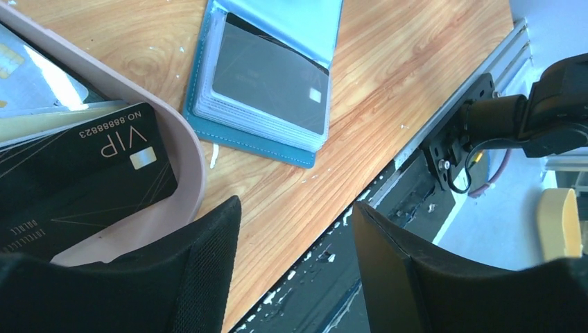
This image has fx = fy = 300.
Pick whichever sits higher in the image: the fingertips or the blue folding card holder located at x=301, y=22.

the blue folding card holder located at x=301, y=22

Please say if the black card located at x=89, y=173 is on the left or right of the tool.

left

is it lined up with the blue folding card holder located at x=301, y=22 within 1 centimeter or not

nope

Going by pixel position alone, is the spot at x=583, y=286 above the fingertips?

nope

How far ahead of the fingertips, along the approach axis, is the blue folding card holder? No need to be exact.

14 centimeters

